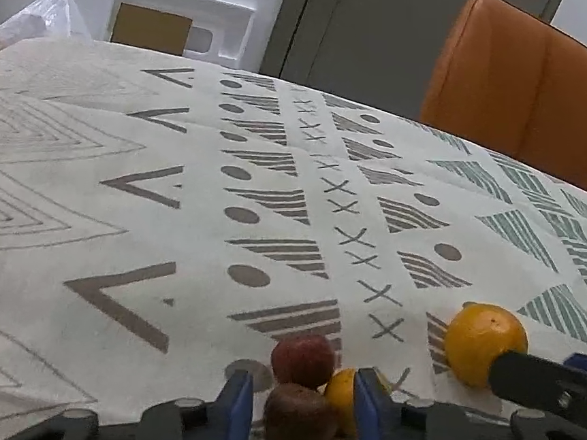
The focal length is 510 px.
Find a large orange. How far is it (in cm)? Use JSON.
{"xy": [485, 343], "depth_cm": 20.3}
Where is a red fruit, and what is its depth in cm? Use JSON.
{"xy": [303, 359], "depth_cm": 17.4}
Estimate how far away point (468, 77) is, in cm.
61.8
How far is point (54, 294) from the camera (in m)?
0.171
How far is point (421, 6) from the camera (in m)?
1.451
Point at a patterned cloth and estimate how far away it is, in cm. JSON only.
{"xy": [39, 216], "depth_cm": 20.1}
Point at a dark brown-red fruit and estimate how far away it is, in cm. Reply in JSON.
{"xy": [299, 418], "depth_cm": 15.6}
